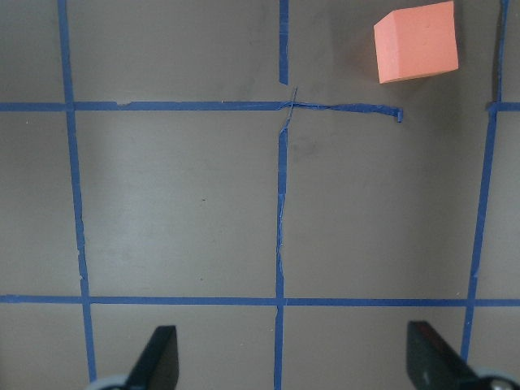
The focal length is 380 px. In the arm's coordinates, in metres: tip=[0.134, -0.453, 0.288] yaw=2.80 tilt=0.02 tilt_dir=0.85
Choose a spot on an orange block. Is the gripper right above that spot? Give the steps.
Orange block: pixel (416, 44)
Going straight down, the gripper lands at: (275, 214)
Error right in the image ≈ 0.135 m
Error up in the image ≈ 0.173 m
Image right, in the arm's axes = (cos(yaw), sin(yaw)) = (cos(2.80), sin(2.80)) = (-0.942, 0.335)
Image up, in the arm's axes = (-sin(yaw), cos(yaw)) = (-0.335, -0.942)
Move = error right × image right + error up × image up = 0.135 × (-0.942, 0.335) + 0.173 × (-0.335, -0.942) = (-0.185, -0.118) m
Target = tip + move = (0.134, -0.453) + (-0.185, -0.118) = (-0.051, -0.571) m
Distance to move = √((-0.185)² + (-0.118)²) = 0.219 m
Lined up (within 0.02 m)? 0.219 ≥ 0.02, so no
